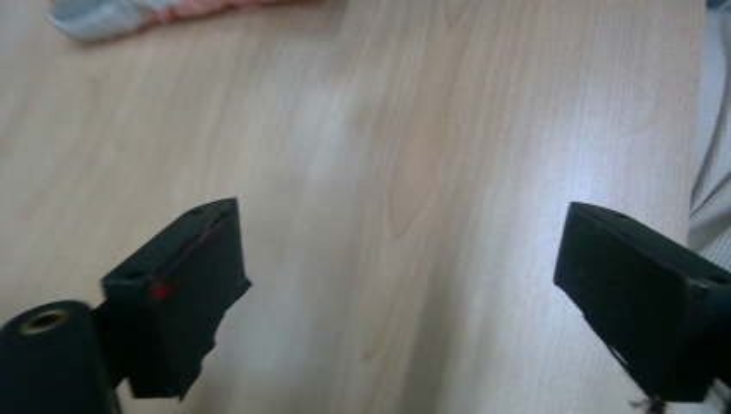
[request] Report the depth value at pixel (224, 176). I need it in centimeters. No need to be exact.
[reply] 21
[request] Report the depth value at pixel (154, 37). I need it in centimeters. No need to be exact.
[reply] 25
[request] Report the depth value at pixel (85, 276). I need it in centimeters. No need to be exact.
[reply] 21
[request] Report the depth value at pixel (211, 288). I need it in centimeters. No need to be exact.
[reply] 8
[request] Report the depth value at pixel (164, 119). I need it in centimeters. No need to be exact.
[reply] 23
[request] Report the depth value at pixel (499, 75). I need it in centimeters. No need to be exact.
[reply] 20
